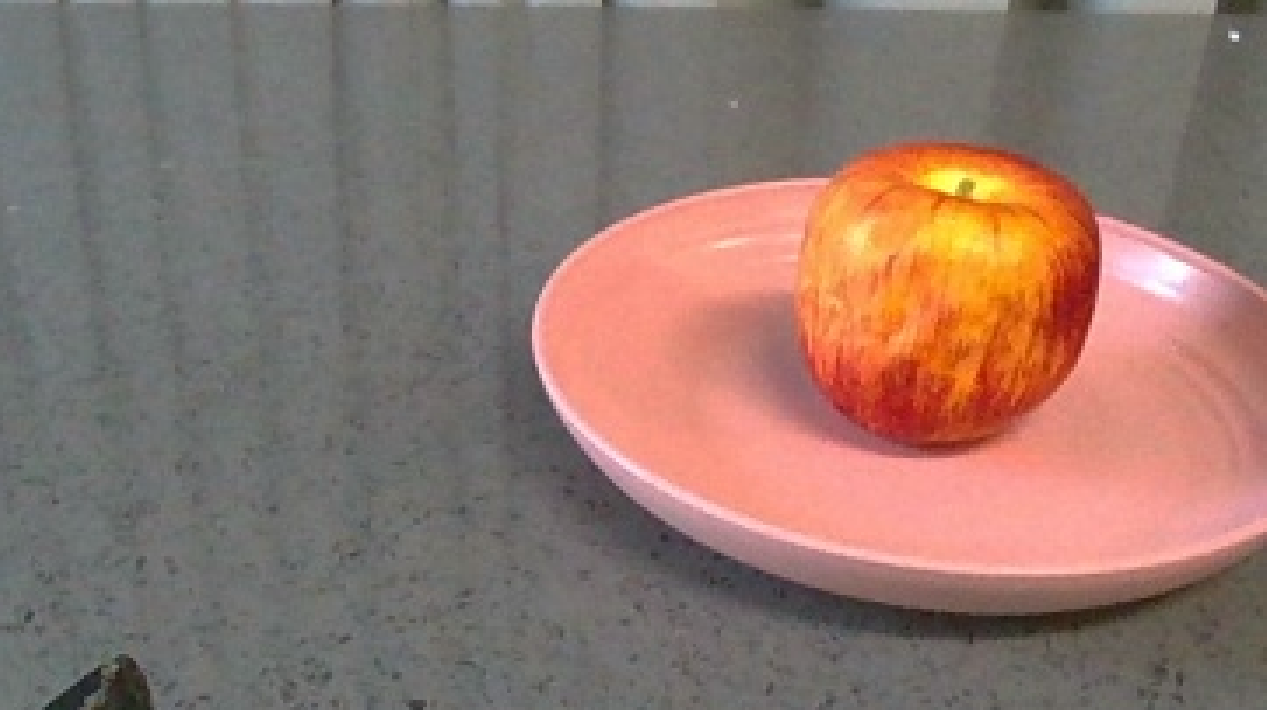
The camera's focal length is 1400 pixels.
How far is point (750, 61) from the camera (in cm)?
63.9
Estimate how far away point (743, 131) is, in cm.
56.1
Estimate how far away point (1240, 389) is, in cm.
34.6
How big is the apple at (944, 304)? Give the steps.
True span ~ 7.3 cm
Edge pixels: (924, 446), (967, 145)
Span in the image = sqrt((967 - 924)**2 + (446 - 145)**2) = 304 px
